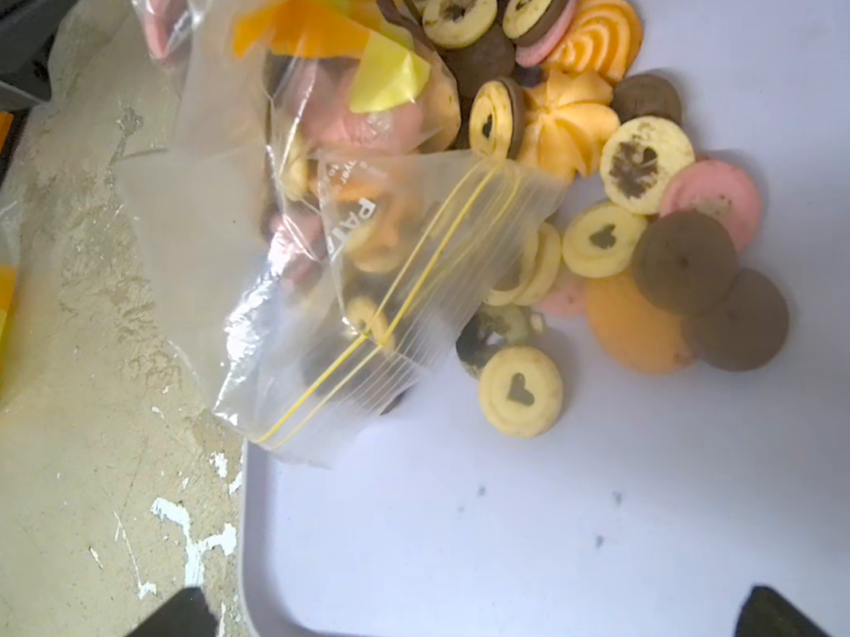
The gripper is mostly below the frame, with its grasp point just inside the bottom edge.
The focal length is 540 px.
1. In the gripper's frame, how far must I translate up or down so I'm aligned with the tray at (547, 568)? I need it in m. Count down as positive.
0.068
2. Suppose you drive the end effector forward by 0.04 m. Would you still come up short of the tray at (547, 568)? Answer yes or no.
yes
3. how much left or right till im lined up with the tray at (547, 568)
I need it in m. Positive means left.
-0.025
